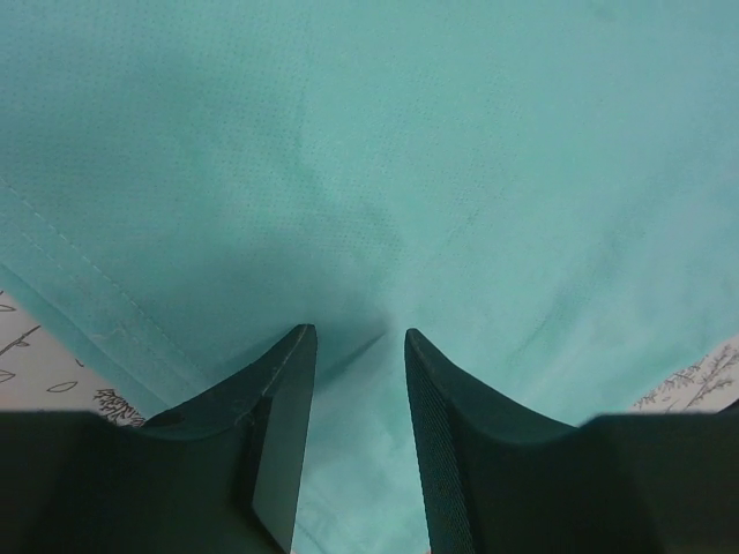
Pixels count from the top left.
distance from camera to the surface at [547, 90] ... 14.3 cm
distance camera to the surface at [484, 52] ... 13.0 cm
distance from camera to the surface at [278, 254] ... 13.6 cm
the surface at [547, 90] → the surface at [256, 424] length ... 13.2 cm
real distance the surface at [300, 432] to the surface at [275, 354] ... 2.5 cm
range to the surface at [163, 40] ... 10.4 cm
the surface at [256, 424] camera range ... 7.7 cm
